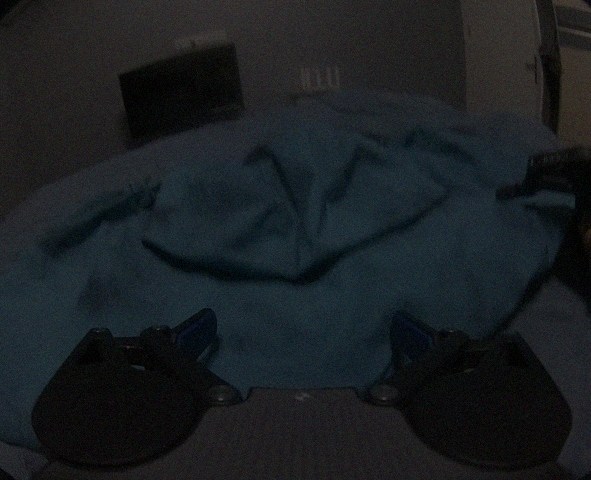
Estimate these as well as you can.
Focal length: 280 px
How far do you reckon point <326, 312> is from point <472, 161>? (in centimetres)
In the real scene, point <326, 312> and point <472, 161> are separated by 33.9 cm, point to point.

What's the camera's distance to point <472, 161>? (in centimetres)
The camera is separated from point <472, 161> by 34.3 cm.

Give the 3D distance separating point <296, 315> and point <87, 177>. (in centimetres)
The distance of point <296, 315> from point <87, 177> is about 80.2 cm.

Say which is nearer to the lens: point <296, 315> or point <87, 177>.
Depth-wise, of point <296, 315> and point <87, 177>, the nearer is point <296, 315>.

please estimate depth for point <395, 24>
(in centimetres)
Relative to the camera, point <395, 24> sits at a depth of 168.9 cm.

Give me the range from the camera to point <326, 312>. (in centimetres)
The camera is separated from point <326, 312> by 18.3 cm.

